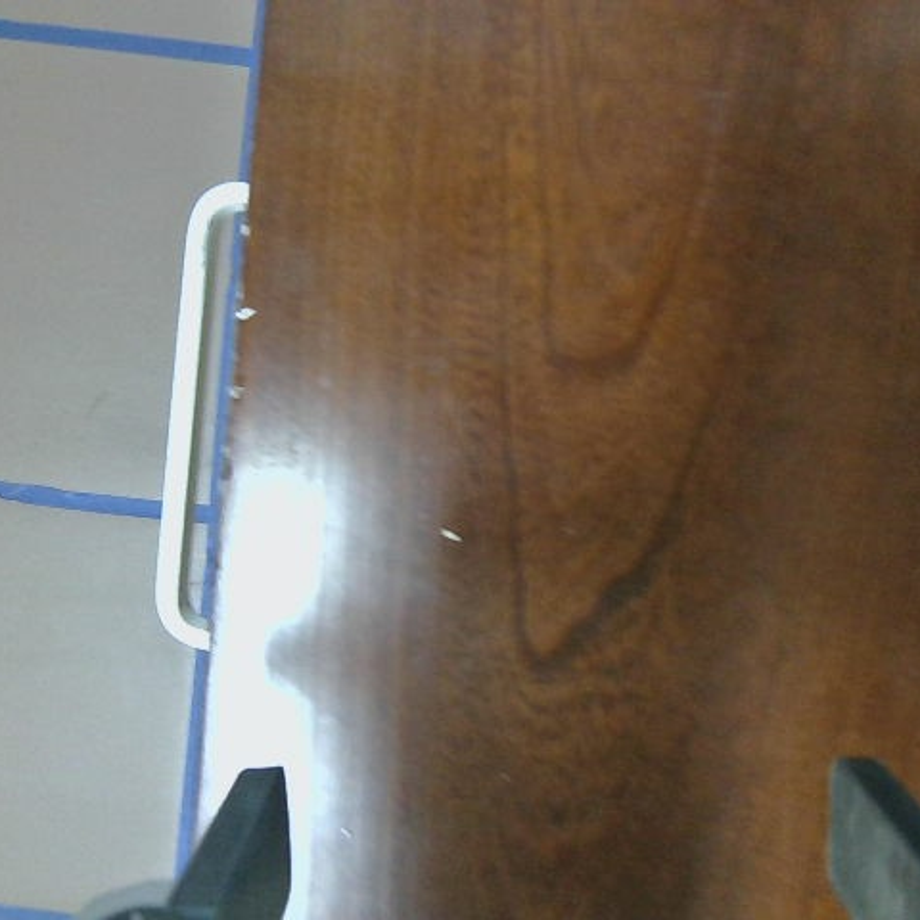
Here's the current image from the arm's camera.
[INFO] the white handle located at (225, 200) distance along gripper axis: 174 mm
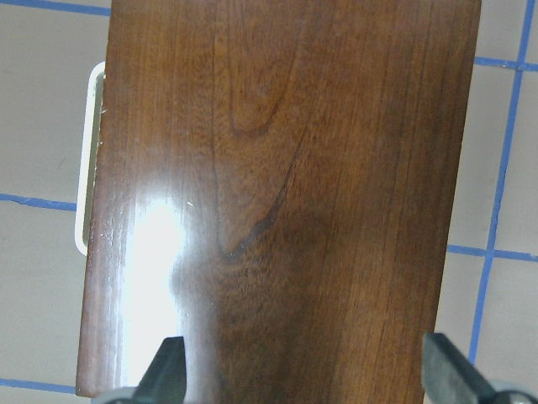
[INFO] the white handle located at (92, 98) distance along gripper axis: 202 mm
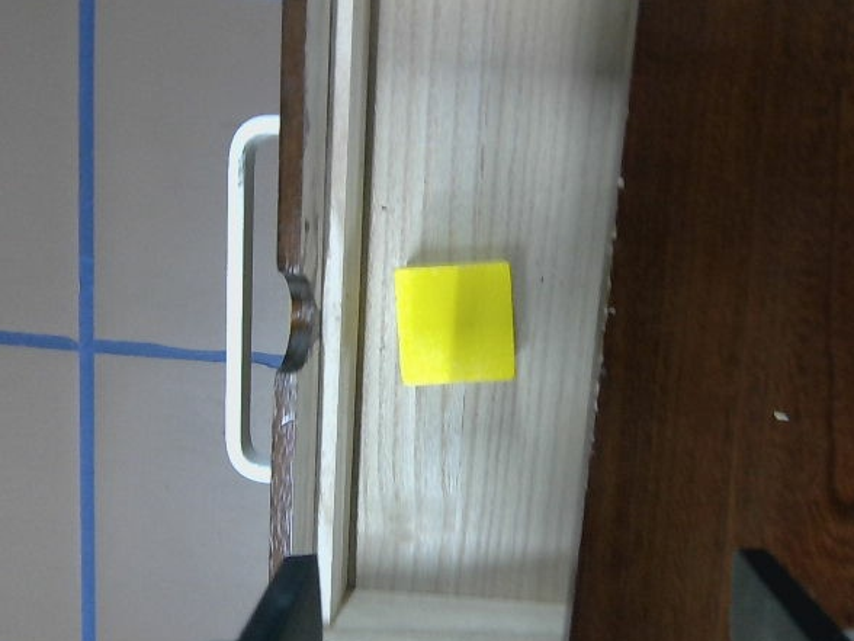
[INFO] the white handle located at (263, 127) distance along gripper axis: 145 mm
